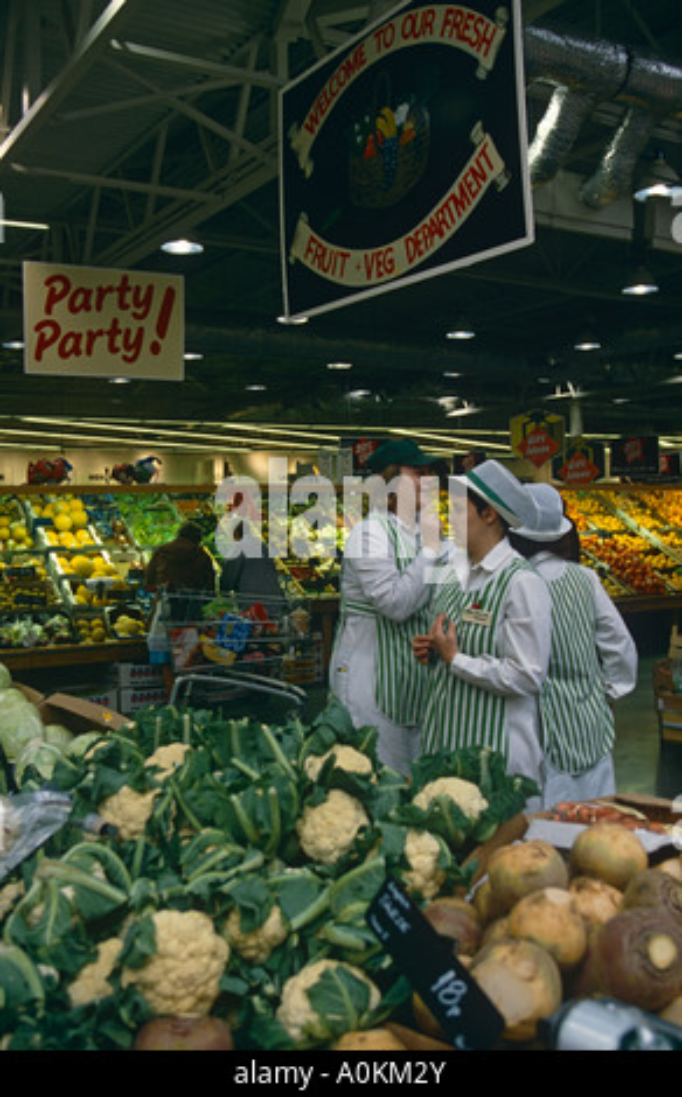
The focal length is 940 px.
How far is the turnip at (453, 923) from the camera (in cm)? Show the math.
Edge pixels: (433, 900), (477, 949)
Actual size ≈ 11.8 cm
Apparent size = √((477 − 433)² + (949 − 900)²) = 66 px
Distance from the camera = focal length × actual size / apparent size = 940 × 11.8 / 66 = 168.1 cm
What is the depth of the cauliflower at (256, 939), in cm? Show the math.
Edge pixels: (223, 932), (287, 932)
Actual size ≈ 10.9 cm
Apparent size = 287 − 223 = 64 px
Distance from the camera = focal length × actual size / apparent size = 940 × 10.9 / 64 = 160.1 cm
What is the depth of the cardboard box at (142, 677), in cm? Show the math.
Edge pixels: (115, 675), (162, 675)
Actual size ≈ 36.5 cm
Apparent size = 162 − 115 = 47 px
Distance from the camera = focal length × actual size / apparent size = 940 × 36.5 / 47 = 730.0 cm
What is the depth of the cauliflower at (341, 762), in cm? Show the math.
Edge pixels: (303, 768), (372, 761)
Actual size ≈ 15.3 cm
Apparent size = √((372 − 303)² + (768 − 761)²) = 69 px
Distance from the camera = focal length × actual size / apparent size = 940 × 15.3 / 69 = 208.4 cm
